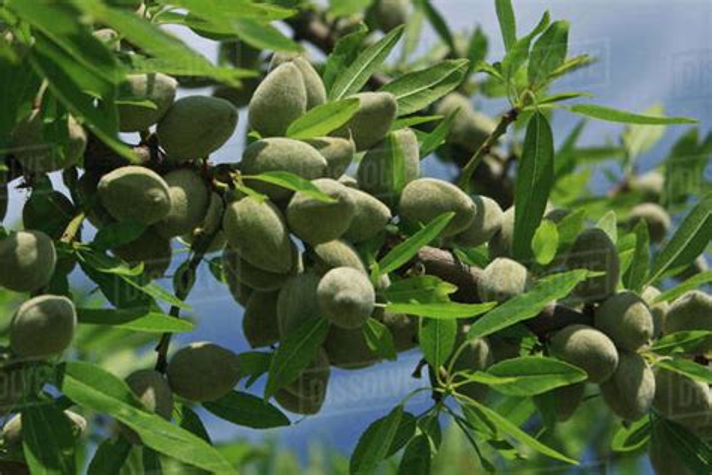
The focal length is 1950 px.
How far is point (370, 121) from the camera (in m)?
0.808
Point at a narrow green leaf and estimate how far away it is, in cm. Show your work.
Position in the image: (532, 184)
Endpoints: (521, 259), (543, 114)
Span in the image = √((543 - 521)² + (259 - 114)²) = 147 px
Actual span ≈ 6.3 cm
Distance from the camera = focal length · actual span / span in the image = 1950 · 6.3 / 147 = 83.6 cm
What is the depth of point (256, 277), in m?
0.787
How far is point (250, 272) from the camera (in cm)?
78.7
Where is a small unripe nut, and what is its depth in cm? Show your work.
Position in the image: (281, 163)
Endpoints: (241, 164), (325, 161)
Span in the image = √((325 - 241)² + (164 - 161)²) = 84 px
Actual span ≈ 3.3 cm
Distance from the camera = focal length · actual span / span in the image = 1950 · 3.3 / 84 = 76.6 cm
